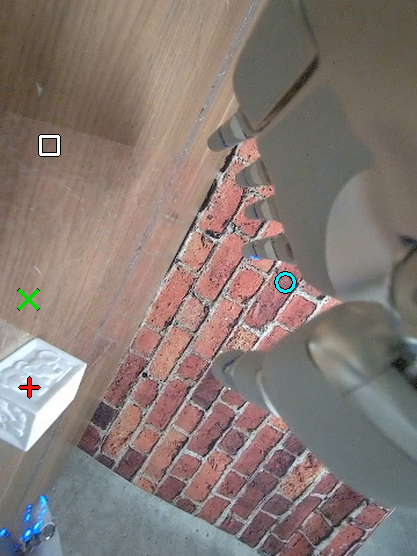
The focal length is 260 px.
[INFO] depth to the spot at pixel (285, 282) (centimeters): 62.6
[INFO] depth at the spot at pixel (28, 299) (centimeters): 20.8
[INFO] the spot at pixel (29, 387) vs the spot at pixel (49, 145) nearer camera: spot at pixel (49, 145)
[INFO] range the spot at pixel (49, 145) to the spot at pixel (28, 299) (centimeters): 12.2
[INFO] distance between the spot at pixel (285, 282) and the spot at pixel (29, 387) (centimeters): 51.2
